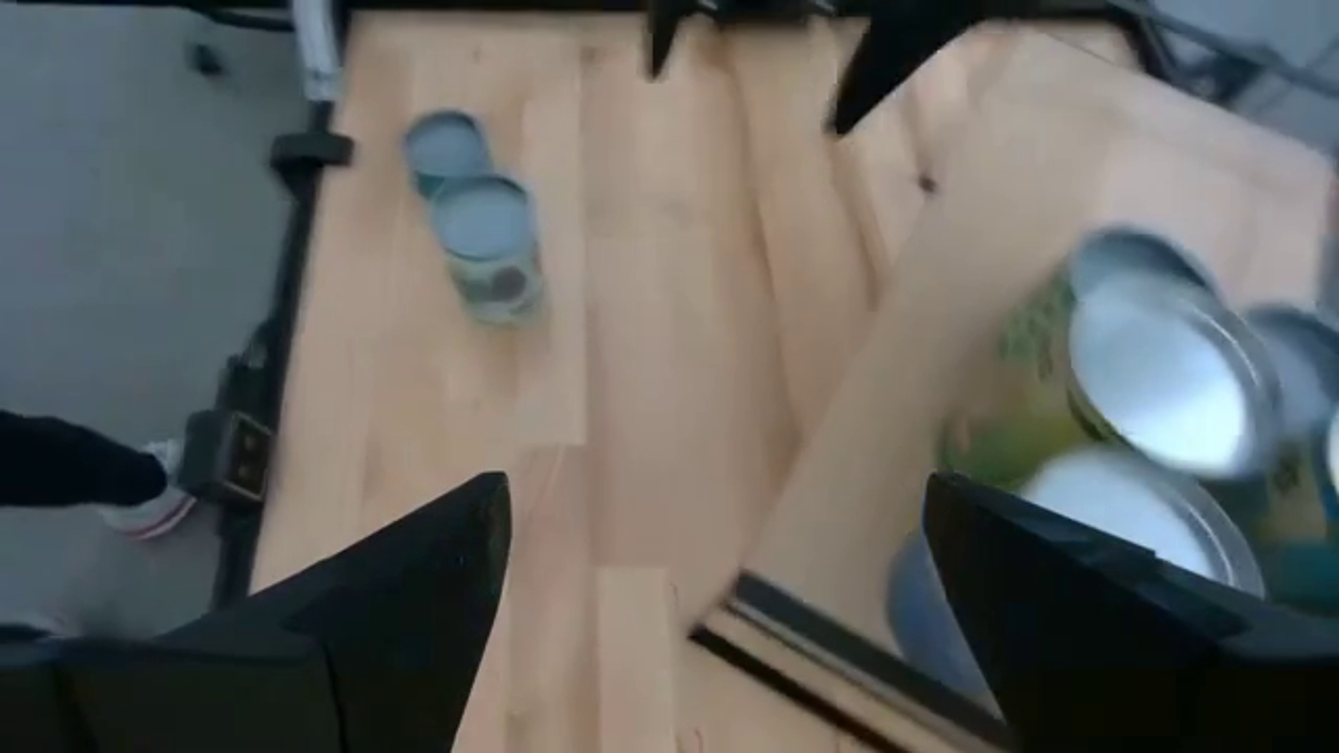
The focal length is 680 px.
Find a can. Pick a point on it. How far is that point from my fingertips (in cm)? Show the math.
Where the fingertips would meet: at (731, 497), depth ≈ 10.9 cm
Can: at (482, 208), depth ≈ 42.2 cm
Forward = object depth − fingertip depth = 42.2 − 10.9 = 31.3 cm
Right of the fingertips ≈ -12.4 cm
Down from the fingertips ≈ -12.6 cm
Straight-line distance = √(forward² + right² + down²) = √(31.3² + (-12.4)² + (-12.6)²) = 35.9 cm
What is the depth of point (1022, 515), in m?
0.087
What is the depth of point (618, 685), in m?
0.384
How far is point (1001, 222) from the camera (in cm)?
35.8
